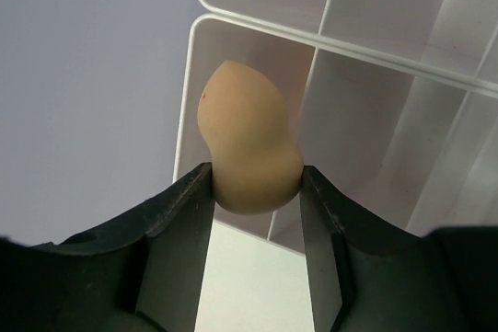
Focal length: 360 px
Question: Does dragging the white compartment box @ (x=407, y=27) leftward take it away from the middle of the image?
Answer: no

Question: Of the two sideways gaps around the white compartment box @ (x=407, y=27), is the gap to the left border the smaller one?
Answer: no

